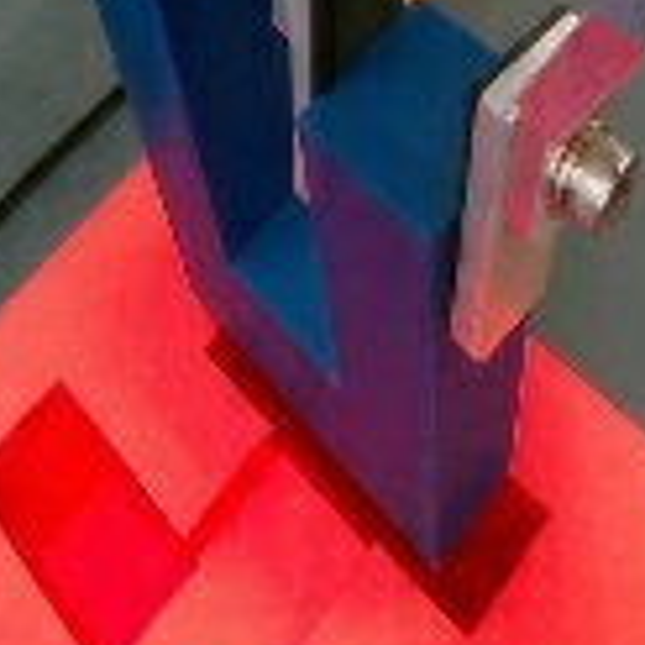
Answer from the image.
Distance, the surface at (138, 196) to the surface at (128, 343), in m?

My estimate is 0.045 m.

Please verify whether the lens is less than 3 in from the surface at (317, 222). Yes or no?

No.

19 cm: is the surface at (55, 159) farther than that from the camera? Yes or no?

Yes.

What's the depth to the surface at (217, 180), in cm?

Roughly 19.7 cm.

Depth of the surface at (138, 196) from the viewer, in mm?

It's 283 mm away.

